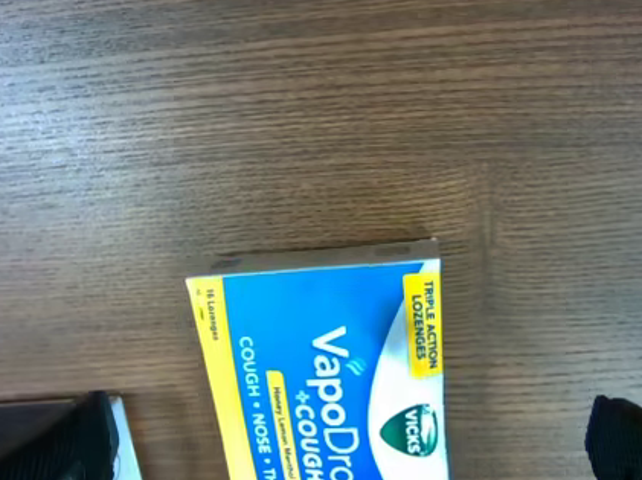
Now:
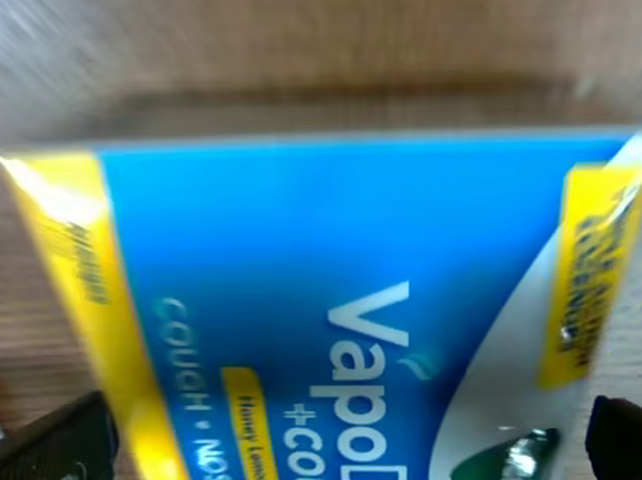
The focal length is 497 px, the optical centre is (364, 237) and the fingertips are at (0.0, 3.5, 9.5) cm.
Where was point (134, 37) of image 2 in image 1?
[235, 228]
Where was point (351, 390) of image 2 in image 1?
[325, 381]
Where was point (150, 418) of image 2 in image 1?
[231, 401]
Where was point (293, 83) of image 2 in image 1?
[304, 245]
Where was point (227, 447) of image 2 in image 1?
[268, 418]
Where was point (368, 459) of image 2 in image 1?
[337, 424]
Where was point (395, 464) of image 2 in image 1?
[351, 426]
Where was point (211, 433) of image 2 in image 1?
[260, 410]
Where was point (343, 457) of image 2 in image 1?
[325, 423]
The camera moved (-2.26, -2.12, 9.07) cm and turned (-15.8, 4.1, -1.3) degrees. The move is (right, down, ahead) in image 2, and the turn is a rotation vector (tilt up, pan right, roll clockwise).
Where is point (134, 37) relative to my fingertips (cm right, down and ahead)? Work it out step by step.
Match in image 1: (235, 228)
Lens distortion: small
With the camera's turn undone = (235, 228) rotated by (15.8, -4.1, 1.3) degrees = (191, 81)
Shift in x = 191 − 134 = 57 px
Pixels from centre = 191 − 364 = -173 px
Depth = (focal length × move right − pixels from centre × move ahead) / shift = (497 × (-2.26) − (-173) × 9.07) / 57 = (-1123.22 − (-1569.11)) / 57 = 445.89 / 57 = 7.8 cm
Right of the camera = (x − centre x) × depth / focal length = (134 − 364) × 7.8 / 497 = -3.6 cm
Down from the camera = (y − centre y) × depth / focal length = (37 − 237) × 7.8 / 497 = -3.1 cm
From the fingertips = (right, down, depth) − fingertips = (-3.6, -3.1, 7.8) − (0.0, 3.5, 9.5) = (-3.6, -6.6, -1.7) cm
If I closed now, would that point be between the fingertips? no
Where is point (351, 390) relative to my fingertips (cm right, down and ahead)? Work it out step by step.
Match in image 1: (325, 381)
Lens distortion: small
With the camera's turn undone = (325, 381) rotated by (15.8, -4.1, 1.3) degrees = (289, 239)
Shift in y = 239 − 390 = -151 px
Pixels from centre = 239 − 237 = 2 px
Depth = (focal length × move down − pixels from centre × move ahead) / shift = (497 × (-2.12) − 2 × 9.07) / (-151) = (-1053.64 − 18.14) / (-151) = -1071.78 / (-151) = 7.1 cm
Right of the camera = (x − centre x) × depth / focal length = (351 − 364) × 7.1 / 497 = -0.2 cm
Down from the camera = (y − centre y) × depth / focal length = (390 − 237) × 7.1 / 497 = 2.2 cm
From the fingertips = (right, down, depth) − fingertips = (-0.2, 2.2, 7.1) − (0.0, 3.5, 9.5) = (-0.2, -1.3, -2.4) cm
If I closed now, would that point be between the fingertips? no
